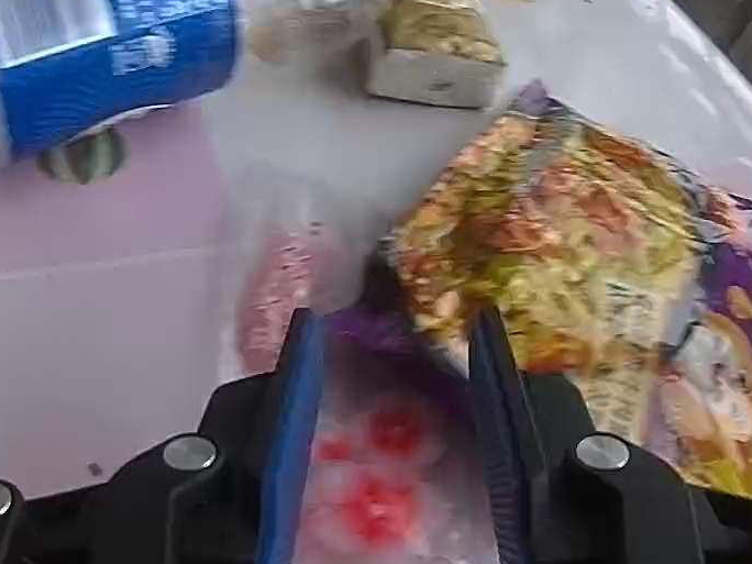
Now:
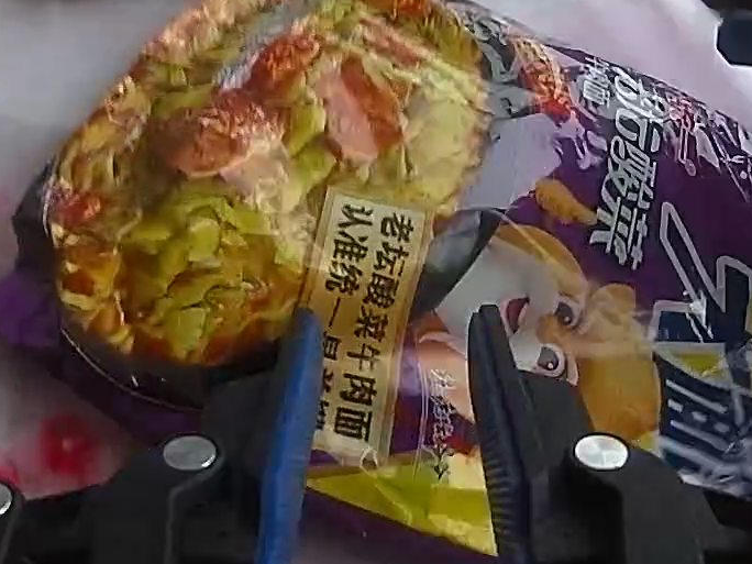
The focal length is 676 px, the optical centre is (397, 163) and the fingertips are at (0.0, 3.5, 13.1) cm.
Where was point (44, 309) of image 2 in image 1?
[395, 328]
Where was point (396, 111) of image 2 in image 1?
[635, 227]
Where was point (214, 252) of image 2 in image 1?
[528, 300]
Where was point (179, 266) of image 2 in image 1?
[506, 306]
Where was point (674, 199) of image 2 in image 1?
out of view
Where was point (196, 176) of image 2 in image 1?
[508, 250]
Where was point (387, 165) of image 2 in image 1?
[633, 261]
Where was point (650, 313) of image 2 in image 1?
out of view
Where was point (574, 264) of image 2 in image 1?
[749, 349]
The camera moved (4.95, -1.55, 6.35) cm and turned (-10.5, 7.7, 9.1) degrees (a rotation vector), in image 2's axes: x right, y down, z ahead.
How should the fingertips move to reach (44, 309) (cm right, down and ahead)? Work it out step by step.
In image 1: (395, 328)
Lens distortion: too large to triangulate
Depth by eye ≈ 12.1 cm
Right of the camera ≈ -7.2 cm
Down from the camera ≈ 3.0 cm
Offset = (right, down, depth) - fingertips = (-7.2, 3.0, 12.1) - (0.0, 3.5, 13.1) = (-7.2, -0.5, -1.0) cm
Between the fingers? no
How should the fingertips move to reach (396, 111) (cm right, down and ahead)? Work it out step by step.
In image 1: (635, 227)
Lens distortion: too large to triangulate
Depth by eye ≈ 16.4 cm
Right of the camera = (x - centre x) · depth / focal length = (396 - 397) · 16.4 / 676 = 0.0 cm
Down from the camera = (y - centre y) · depth / focal length = (111 - 163) · 16.4 / 676 = -1.3 cm
Offset = (right, down, depth) - fingertips = (0.0, -1.3, 16.4) - (0.0, 3.5, 13.1) = (0.0, -4.8, 3.3) cm
Between the fingers? no
